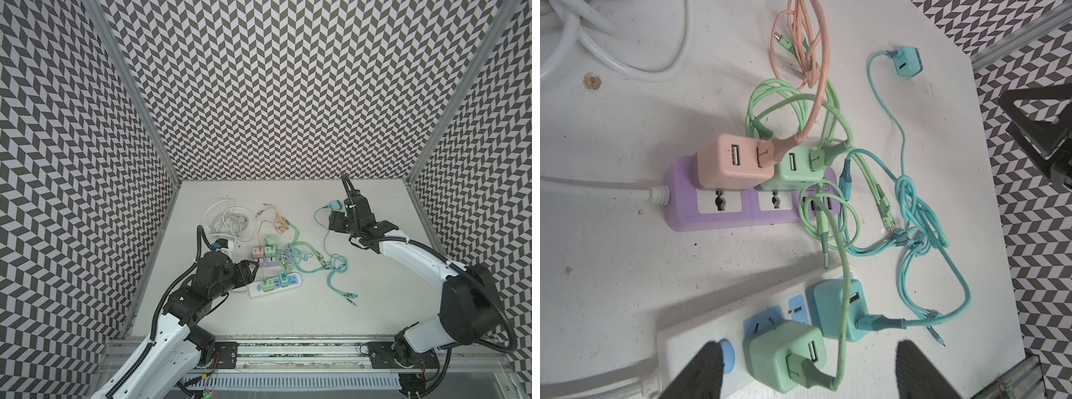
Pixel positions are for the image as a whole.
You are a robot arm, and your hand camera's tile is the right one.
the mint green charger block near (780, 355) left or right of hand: Left
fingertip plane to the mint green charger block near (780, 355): 51 millimetres
